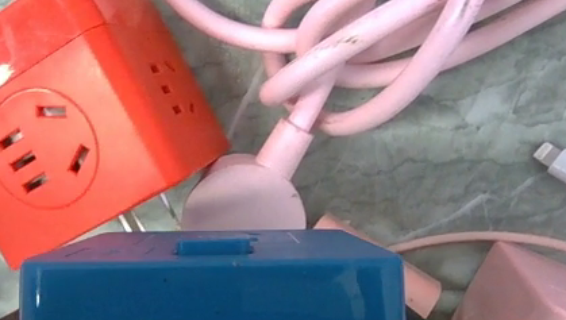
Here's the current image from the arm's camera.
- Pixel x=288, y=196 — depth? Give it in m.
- 0.170 metres.
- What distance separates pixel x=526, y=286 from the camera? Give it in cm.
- 15.3 centimetres.
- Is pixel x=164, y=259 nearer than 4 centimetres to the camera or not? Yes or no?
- No.
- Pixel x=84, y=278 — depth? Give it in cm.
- 8.3 centimetres.
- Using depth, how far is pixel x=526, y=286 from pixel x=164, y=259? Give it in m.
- 0.106 metres.
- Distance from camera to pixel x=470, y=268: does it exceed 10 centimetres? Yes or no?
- Yes.
